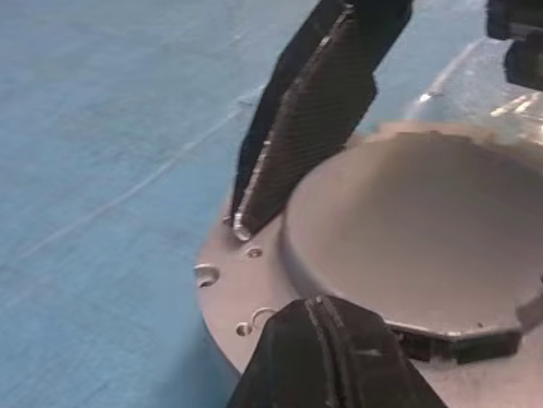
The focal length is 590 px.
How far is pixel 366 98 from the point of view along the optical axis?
15.0 cm

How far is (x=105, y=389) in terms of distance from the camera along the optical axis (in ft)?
0.456

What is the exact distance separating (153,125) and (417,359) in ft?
0.544

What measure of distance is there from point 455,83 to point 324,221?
0.160m

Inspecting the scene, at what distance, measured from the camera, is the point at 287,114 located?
0.131m

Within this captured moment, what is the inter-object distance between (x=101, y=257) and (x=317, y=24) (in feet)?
0.300

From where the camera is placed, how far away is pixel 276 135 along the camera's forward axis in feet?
0.427

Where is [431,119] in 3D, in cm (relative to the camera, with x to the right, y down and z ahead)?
(6.1, -3.2, 23.4)

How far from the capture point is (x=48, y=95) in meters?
0.261

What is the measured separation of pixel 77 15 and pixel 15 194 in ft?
0.551

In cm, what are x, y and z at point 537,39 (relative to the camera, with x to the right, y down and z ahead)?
(5.8, -3.6, 13.5)

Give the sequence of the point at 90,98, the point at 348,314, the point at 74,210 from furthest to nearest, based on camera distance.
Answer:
1. the point at 90,98
2. the point at 74,210
3. the point at 348,314

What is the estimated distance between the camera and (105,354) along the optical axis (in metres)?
0.147

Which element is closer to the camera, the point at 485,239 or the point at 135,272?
the point at 485,239

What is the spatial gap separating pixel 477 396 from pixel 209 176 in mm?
133

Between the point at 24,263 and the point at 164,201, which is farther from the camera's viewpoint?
the point at 164,201

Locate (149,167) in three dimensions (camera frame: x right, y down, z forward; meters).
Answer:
(-0.044, -0.013, 0.214)

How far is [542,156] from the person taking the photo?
0.458ft

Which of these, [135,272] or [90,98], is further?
[90,98]

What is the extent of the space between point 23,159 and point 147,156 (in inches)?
1.85

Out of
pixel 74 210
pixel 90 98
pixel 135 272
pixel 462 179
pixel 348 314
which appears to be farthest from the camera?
pixel 90 98

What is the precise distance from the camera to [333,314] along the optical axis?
0.086m

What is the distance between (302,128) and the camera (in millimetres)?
135
